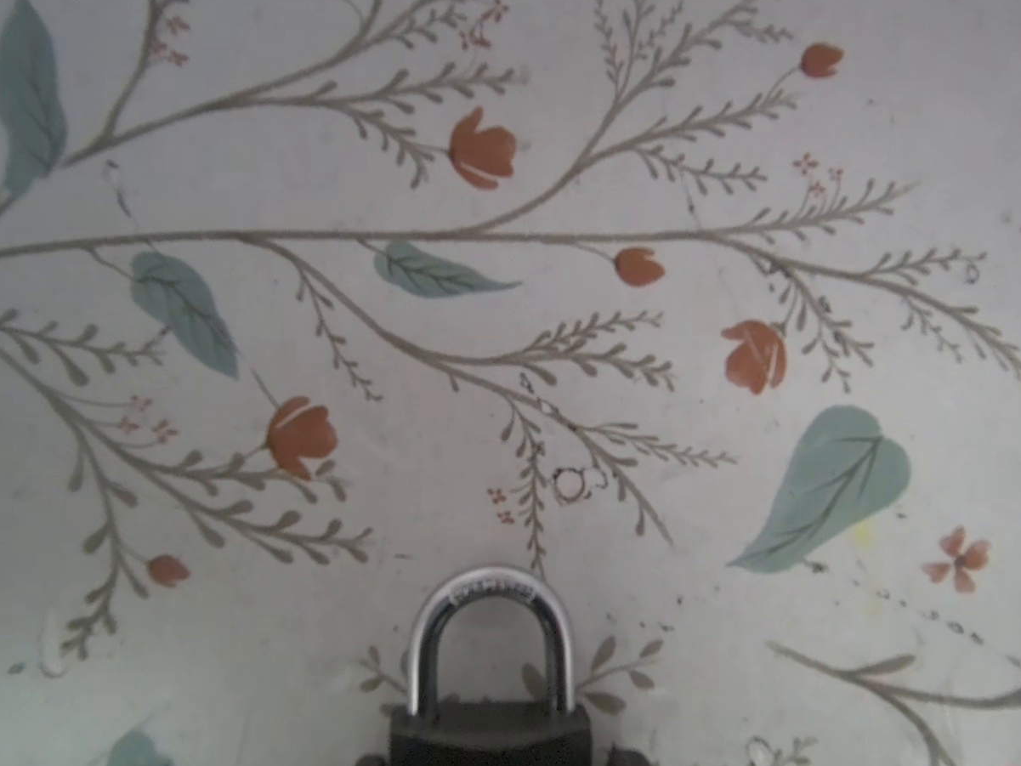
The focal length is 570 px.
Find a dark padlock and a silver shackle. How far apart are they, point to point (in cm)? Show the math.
Dark padlock: at (490, 764), depth ~ 8.5 cm
Silver shackle: at (496, 580), depth ~ 9.5 cm
Gap in the image plane ~ 2.4 cm
Depth gap = 9.5 - 8.5 = 1.0 cm
Total distance = sqrt(gap in the image plane**2 + depth gap**2) = sqrt(2.4**2 + 1.0**2) = 2.6 cm
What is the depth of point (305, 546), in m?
0.096
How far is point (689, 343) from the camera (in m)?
0.096
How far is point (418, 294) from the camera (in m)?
0.095
